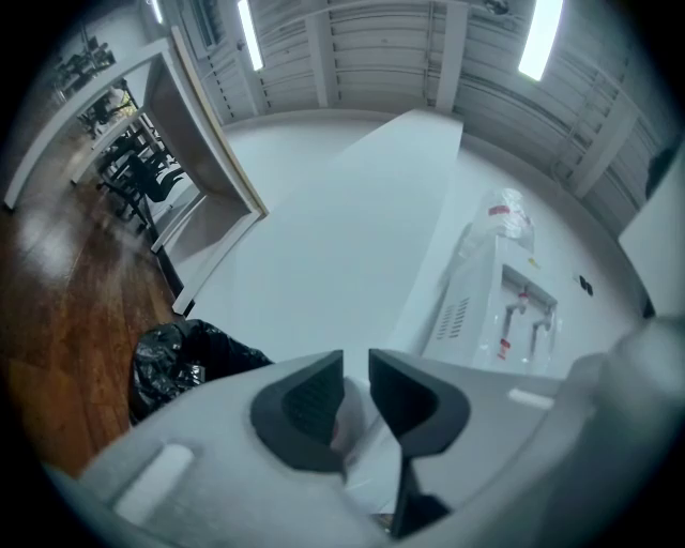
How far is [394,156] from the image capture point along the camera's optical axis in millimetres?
656

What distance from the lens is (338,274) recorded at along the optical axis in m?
0.412

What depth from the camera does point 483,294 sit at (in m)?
0.317

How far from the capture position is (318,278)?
412mm

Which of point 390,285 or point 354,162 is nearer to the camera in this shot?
point 390,285

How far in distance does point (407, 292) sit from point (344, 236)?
237 millimetres

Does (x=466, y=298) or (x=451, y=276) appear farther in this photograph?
(x=451, y=276)

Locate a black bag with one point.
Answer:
(177,359)

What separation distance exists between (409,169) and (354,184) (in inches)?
10.37

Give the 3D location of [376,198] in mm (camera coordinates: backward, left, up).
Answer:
(-521, -96, 261)

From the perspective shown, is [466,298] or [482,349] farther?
[466,298]

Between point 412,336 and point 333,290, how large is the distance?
13.17 inches

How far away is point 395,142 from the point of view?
733 millimetres

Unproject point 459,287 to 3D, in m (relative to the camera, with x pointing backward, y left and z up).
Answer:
(-0.478, -0.373, -0.044)

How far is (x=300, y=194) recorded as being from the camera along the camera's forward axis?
22.41 inches

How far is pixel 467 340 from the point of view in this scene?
295 mm

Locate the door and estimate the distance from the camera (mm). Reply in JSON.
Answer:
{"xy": [427, 214], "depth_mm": 472}

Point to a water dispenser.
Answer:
[503, 305]

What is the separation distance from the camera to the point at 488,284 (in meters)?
0.314

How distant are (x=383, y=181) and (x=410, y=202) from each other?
152 millimetres
